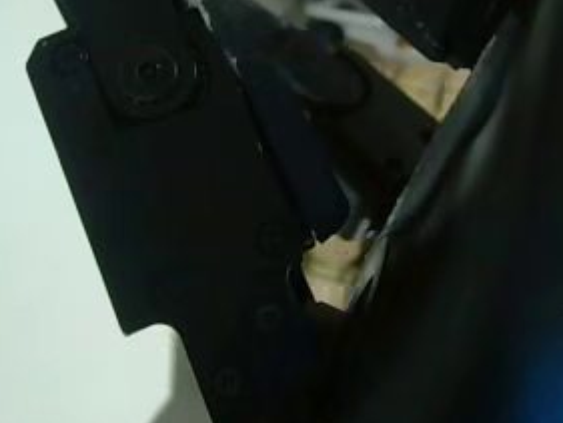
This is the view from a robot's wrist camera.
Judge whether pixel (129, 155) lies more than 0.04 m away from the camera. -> Yes.
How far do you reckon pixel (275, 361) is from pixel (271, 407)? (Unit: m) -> distance from pixel (275, 361) to pixel (271, 407) is roughly 0.005 m
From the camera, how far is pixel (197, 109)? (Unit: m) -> Measured from the camera, pixel (197, 109) is 0.075 m away.
